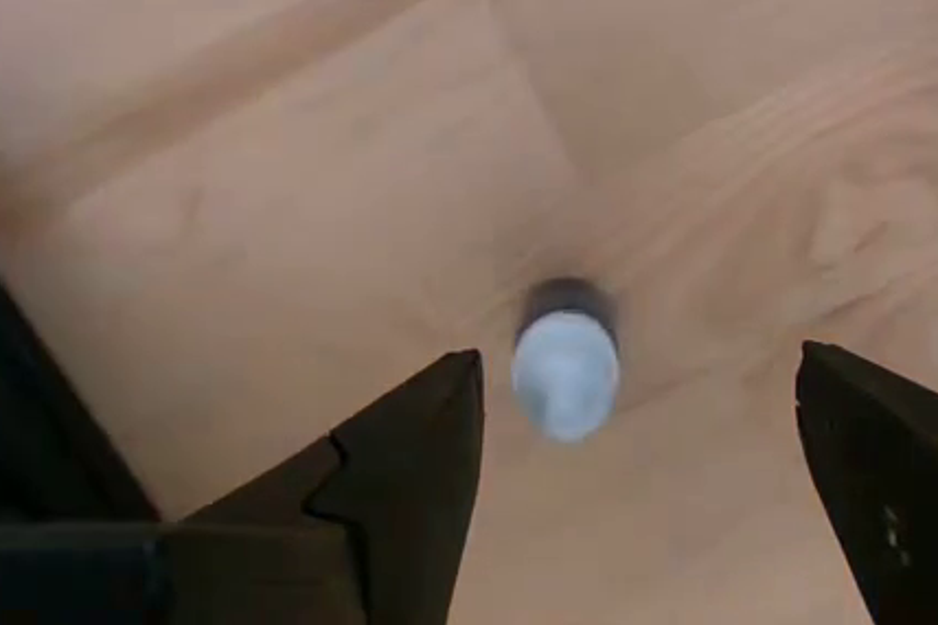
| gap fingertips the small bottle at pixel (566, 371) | 13 mm |
